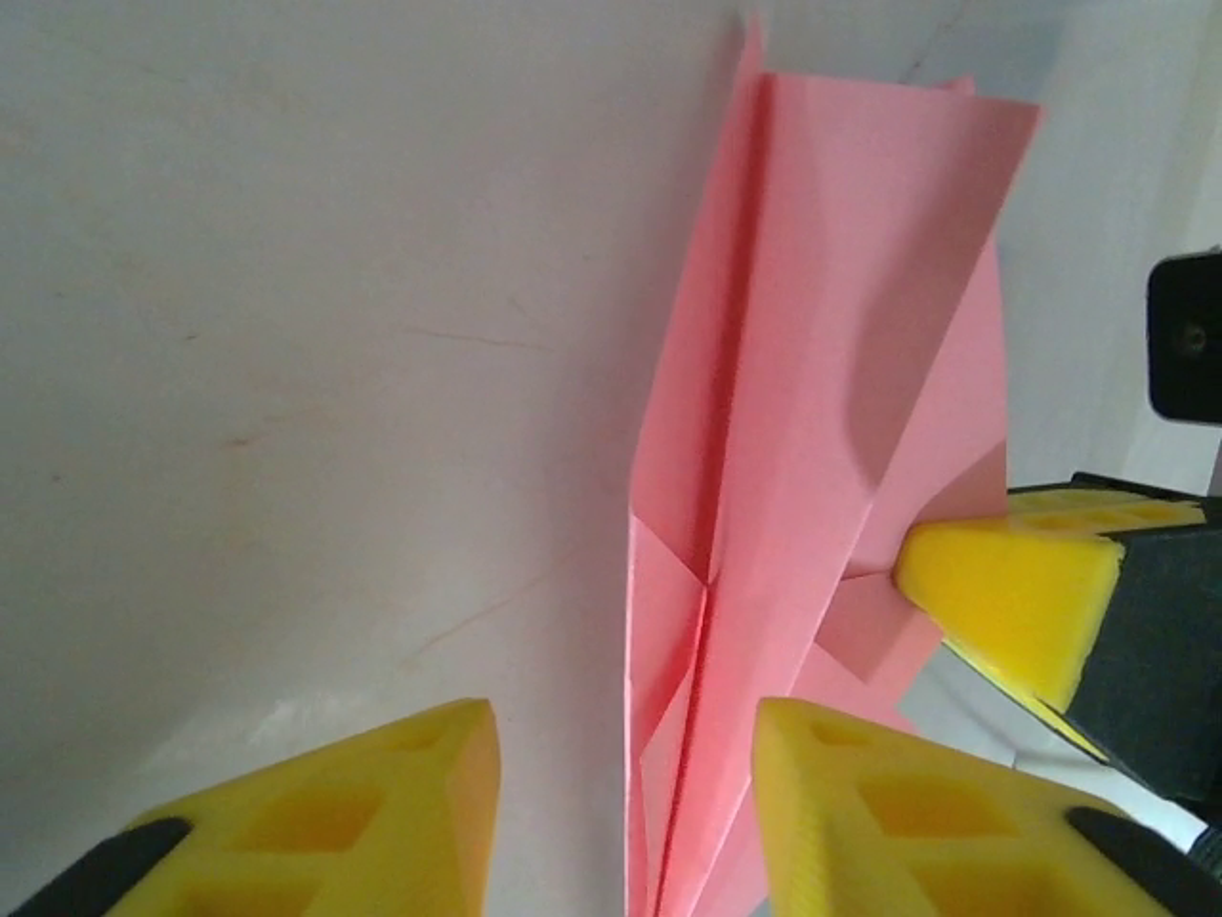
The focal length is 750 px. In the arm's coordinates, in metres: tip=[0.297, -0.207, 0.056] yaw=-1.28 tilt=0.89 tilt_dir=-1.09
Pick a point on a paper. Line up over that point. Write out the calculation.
Paper: pixel (825, 411)
Where the gripper would land: (427, 633)
Error right in the image ≈ 0.075 m
Error up in the image ≈ 0.025 m
Image right, in the arm's axes = (cos(yaw), sin(yaw)) = (cos(-1.28), sin(-1.28)) = (0.287, -0.958)
Image up, in the arm's axes = (-sin(yaw), cos(yaw)) = (0.958, 0.287)
Move = error right · image right + error up · image up = 0.075 · (0.287, -0.958) + 0.025 · (0.958, 0.287) = (0.045, -0.065) m
Target = tip + move = (0.297, -0.207) + (0.045, -0.065) = (0.342, -0.272) m
Length of the move = √(0.045² + (-0.065)²) = 0.079 m
Lined up already (within 0.02 m)? 0.079 ≥ 0.02, so no
